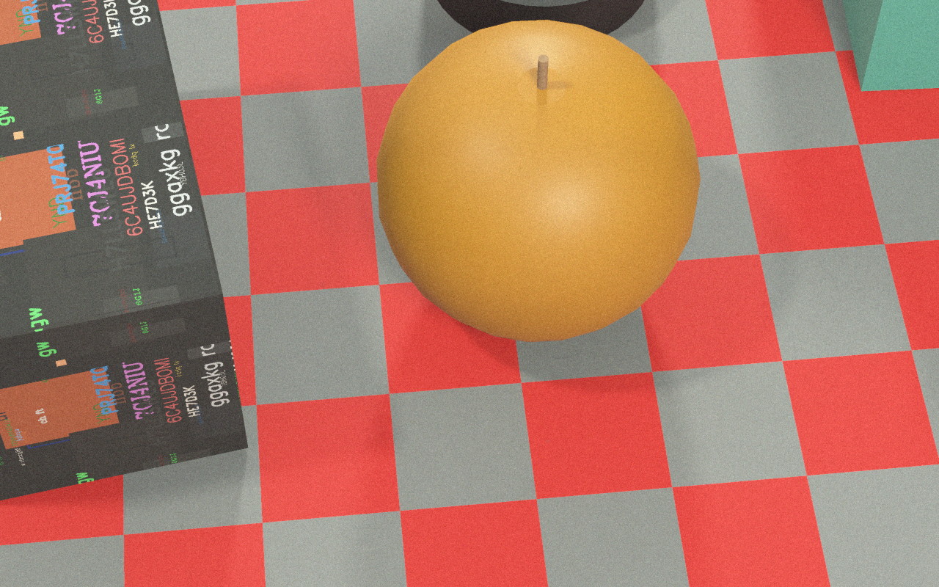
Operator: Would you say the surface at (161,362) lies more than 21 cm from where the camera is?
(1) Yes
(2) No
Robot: 1
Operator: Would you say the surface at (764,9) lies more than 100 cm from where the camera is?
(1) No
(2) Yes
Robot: 1
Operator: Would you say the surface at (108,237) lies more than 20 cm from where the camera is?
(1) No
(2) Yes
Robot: 2
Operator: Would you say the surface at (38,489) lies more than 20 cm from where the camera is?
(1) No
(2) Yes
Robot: 2
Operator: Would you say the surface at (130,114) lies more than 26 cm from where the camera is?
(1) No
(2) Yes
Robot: 2
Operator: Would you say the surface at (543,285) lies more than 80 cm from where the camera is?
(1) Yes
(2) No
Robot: 2
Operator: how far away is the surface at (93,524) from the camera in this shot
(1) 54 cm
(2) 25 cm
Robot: 1
